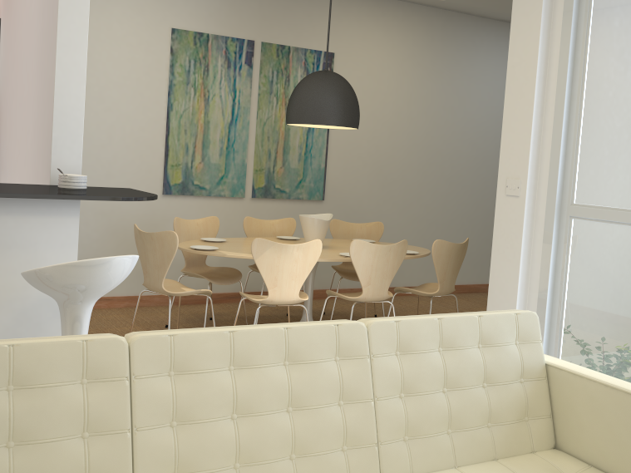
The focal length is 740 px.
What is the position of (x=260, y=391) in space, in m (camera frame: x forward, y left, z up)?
(2.16, 0.16, -0.45)

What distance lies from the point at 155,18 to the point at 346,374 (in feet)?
16.3

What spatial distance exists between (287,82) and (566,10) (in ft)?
10.6

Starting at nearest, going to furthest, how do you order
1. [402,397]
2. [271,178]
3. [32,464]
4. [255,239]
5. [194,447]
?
1. [32,464]
2. [194,447]
3. [402,397]
4. [255,239]
5. [271,178]

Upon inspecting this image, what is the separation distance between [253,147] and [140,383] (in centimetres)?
525

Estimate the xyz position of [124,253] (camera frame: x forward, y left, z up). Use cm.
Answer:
(656, 171, -15)

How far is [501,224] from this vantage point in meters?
4.83

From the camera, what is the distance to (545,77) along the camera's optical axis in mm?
4619

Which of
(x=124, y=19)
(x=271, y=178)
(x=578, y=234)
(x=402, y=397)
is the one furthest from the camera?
(x=271, y=178)

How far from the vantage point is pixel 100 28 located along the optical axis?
6.20 meters

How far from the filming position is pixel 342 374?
7.61ft

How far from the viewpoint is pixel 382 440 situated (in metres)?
2.35

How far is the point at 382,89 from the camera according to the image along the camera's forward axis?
25.5 ft

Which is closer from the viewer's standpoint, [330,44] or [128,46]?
[128,46]

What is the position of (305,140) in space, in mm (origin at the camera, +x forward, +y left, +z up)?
(7350, 101, 969)

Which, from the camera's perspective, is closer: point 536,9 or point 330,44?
point 536,9

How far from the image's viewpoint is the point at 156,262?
502 centimetres

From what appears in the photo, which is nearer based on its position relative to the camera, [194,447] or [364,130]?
[194,447]

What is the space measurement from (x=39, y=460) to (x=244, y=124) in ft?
17.7

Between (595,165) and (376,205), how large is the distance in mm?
3662

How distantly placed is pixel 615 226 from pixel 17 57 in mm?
3880

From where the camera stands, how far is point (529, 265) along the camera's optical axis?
474 centimetres

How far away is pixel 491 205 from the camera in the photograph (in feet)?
28.8
